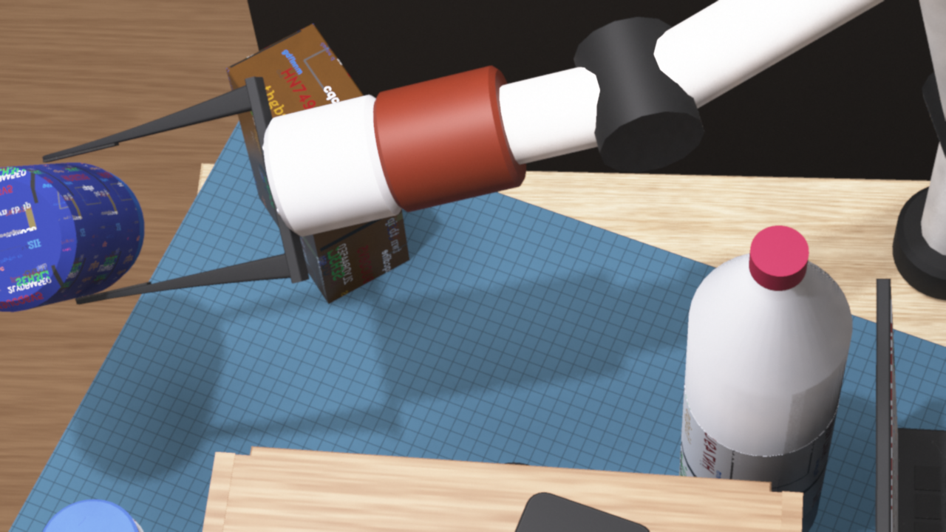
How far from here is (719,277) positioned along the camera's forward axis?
125.1 cm

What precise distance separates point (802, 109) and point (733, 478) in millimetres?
637

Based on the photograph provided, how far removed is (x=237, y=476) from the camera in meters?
1.302

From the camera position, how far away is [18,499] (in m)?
2.367

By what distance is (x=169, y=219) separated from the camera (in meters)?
2.518

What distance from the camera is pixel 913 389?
149.5 cm

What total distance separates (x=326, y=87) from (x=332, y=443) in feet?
0.758

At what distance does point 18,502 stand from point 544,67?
0.810 meters

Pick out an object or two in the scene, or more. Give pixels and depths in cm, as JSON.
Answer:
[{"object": "jar", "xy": [64, 233], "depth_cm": 122.8}]

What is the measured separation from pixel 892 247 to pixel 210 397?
45.8 cm

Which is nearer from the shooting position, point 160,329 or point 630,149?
point 630,149

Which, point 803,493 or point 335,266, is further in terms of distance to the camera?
point 335,266

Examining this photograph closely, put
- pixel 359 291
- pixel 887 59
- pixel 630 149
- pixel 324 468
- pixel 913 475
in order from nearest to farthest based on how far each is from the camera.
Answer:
pixel 630 149
pixel 324 468
pixel 913 475
pixel 359 291
pixel 887 59

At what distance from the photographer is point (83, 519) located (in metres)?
1.352

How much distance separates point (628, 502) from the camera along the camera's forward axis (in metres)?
1.282

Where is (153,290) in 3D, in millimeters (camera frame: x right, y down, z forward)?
(-175, 13, 1283)

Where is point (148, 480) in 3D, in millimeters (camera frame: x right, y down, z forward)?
(-207, 137, 1491)

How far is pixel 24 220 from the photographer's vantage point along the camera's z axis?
1230 millimetres
